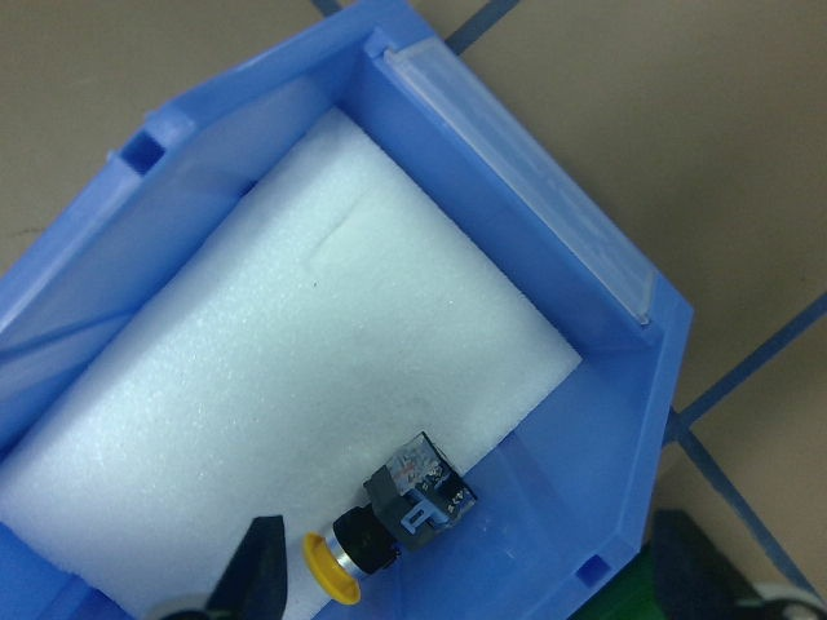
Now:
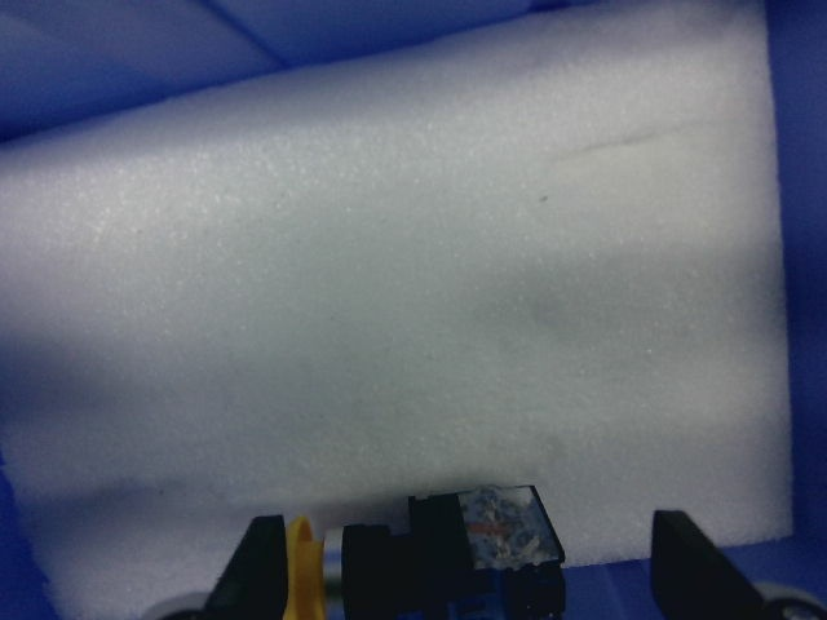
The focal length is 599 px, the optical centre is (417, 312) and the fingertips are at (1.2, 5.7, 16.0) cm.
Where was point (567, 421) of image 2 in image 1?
[417, 385]
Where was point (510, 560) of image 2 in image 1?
[418, 479]
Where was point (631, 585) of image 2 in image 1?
[512, 450]
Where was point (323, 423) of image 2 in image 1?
[290, 476]
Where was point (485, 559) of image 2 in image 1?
[405, 487]
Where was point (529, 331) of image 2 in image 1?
[360, 354]
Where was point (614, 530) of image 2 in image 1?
[487, 423]
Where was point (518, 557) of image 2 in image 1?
[421, 474]
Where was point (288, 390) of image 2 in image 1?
[259, 472]
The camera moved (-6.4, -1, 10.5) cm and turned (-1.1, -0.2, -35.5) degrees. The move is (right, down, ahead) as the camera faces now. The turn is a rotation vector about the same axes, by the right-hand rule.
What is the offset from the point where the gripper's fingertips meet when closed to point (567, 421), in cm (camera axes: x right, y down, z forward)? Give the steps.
In image 1: (417, 385)
Lens distortion: small
With the camera's turn undone = (417, 385) rotated by (1.1, 0.2, 35.5) degrees = (380, 361)
Shift in x = 380 - 567 = -187 px
Pixels from centre = 380 - 417 = -37 px
Depth = (focal length * move right - pixels from centre * move ahead) / shift = (599 * (-6.4) - (-37) * 10.5) / (-187) = (-3833.6 - (-388.5)) / (-187) = -3445.1 / (-187) = 18.4 cm
Right of the camera = (x - centre x) * depth / focal length = (567 - 417) * 18.4 / 599 = 4.6 cm
Down from the camera = (y - centre y) * depth / focal length = (421 - 312) * 18.4 / 599 = 3.3 cm
Offset = (right, down, depth) - fingertips = (4.6, 3.3, 18.4) - (1.2, 5.7, 16.0) = (3.4, -2.4, 2.4) cm
Would closing now pinch that exact spot? no
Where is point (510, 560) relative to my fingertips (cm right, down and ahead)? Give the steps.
In image 1: (418, 479)
Lens distortion: small
With the camera's turn undone = (418, 479) rotated by (1.1, 0.2, 35.5) degrees = (327, 438)
Shift in x = 327 - 510 = -183 px
Pixels from centre = 327 - 417 = -90 px
Depth = (focal length * move right - pixels from centre * move ahead) / shift = (599 * (-6.4) - (-90) * 10.5) / (-183) = (-3833.6 - (-945)) / (-183) = -2888.6 / (-183) = 15.8 cm
Right of the camera = (x - centre x) * depth / focal length = (510 - 417) * 15.8 / 599 = 2.5 cm
Down from the camera = (y - centre y) * depth / focal length = (560 - 312) * 15.8 / 599 = 6.5 cm
Offset = (right, down, depth) - fingertips = (2.5, 6.5, 15.8) - (1.2, 5.7, 16.0) = (1.3, 0.8, -0.2) cm
Would closing now pinch that exact spot? yes
